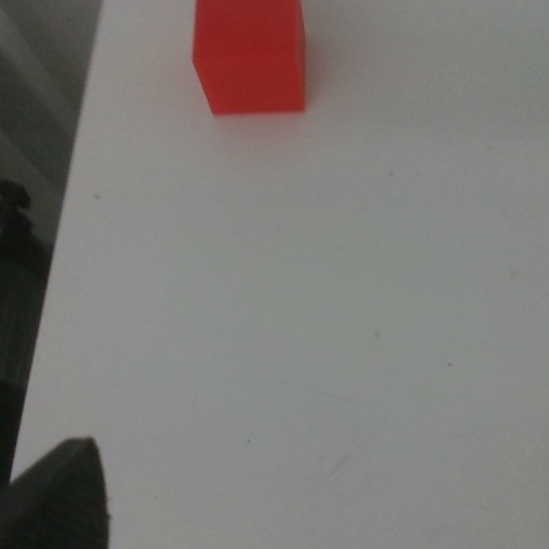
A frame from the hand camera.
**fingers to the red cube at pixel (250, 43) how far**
29.4 cm

